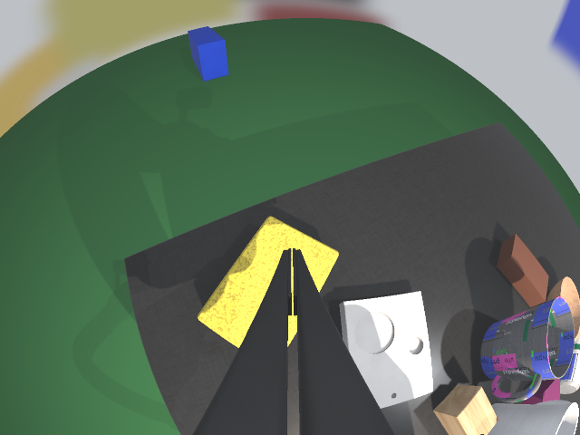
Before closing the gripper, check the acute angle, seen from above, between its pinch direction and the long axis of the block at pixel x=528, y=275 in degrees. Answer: 46°.
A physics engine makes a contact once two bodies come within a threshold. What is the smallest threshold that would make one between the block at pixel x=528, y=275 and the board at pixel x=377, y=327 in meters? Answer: 0.151 m.
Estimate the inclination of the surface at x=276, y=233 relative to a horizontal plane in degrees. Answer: 0°.
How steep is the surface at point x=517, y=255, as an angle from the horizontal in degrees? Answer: 0°.
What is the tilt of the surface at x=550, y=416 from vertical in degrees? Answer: 0°.
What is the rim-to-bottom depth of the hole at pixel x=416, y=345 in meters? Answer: 0.005 m.
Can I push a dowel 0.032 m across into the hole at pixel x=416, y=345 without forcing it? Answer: Nope.
